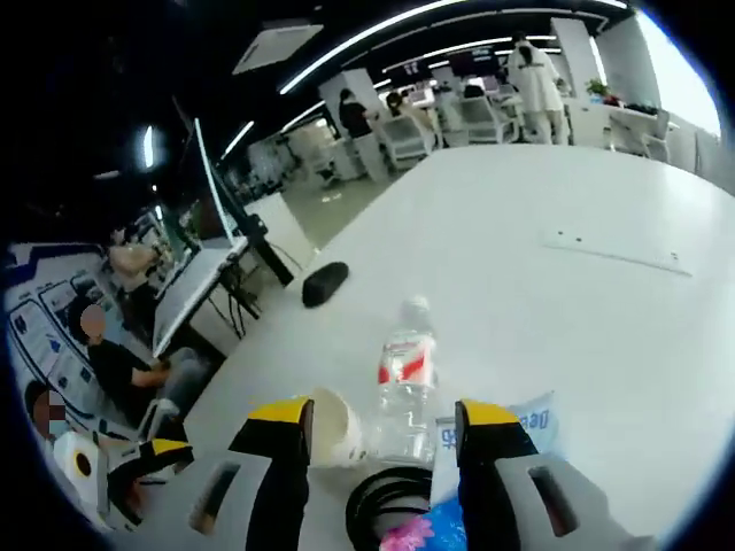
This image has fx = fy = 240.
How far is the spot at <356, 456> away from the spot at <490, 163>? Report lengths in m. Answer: 0.74 metres
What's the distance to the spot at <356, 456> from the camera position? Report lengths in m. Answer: 0.16 metres
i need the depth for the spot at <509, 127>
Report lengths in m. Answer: 1.88 metres
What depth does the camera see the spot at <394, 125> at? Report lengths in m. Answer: 2.15 metres
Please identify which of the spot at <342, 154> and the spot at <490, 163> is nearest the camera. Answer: The spot at <490, 163>
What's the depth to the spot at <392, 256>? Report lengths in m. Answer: 0.42 metres
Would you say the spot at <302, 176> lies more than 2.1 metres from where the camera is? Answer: Yes
